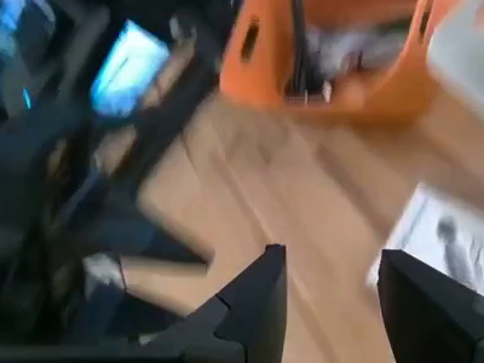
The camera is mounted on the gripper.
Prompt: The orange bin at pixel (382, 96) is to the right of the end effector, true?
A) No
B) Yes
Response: B

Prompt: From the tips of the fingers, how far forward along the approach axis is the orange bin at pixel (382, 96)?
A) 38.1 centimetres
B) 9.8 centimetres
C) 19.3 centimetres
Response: C

